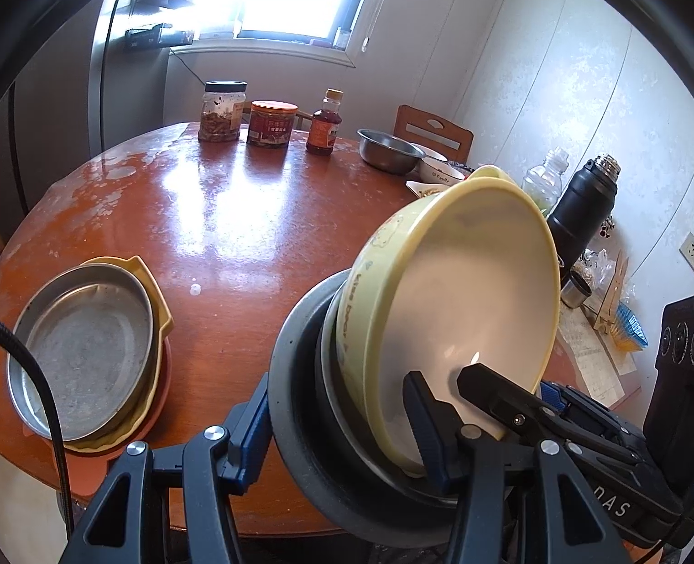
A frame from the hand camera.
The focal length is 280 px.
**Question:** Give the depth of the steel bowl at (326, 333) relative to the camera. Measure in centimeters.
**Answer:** 10.7 centimeters.

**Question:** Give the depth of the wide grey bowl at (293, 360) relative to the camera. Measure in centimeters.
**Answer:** 10.7 centimeters.

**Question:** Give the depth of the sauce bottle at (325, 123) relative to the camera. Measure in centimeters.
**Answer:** 52.0 centimeters.

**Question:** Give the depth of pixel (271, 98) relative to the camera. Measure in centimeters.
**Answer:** 114.3 centimeters.

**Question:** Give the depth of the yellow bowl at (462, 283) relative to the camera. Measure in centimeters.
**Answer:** 12.9 centimeters.

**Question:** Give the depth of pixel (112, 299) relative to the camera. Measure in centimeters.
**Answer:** 16.0 centimeters.

